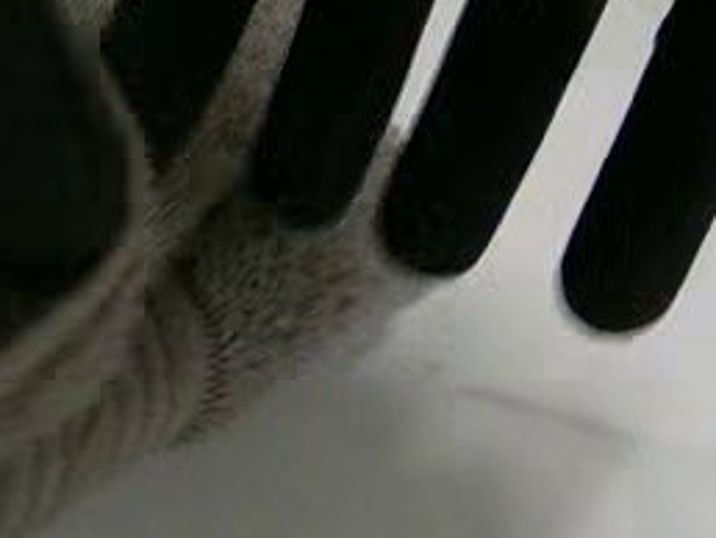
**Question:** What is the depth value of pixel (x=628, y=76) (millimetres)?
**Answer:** 396 mm.

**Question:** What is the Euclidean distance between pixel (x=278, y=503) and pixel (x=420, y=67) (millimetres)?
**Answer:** 191 mm.

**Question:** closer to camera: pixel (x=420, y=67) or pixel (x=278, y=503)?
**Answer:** Pixel (x=278, y=503).

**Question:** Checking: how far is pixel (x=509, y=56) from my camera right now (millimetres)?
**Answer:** 146 mm.

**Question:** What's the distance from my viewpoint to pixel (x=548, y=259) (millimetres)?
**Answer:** 265 mm.

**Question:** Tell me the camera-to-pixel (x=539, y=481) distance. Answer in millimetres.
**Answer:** 198 mm.

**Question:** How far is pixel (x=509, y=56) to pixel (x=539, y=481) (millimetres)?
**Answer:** 85 mm.

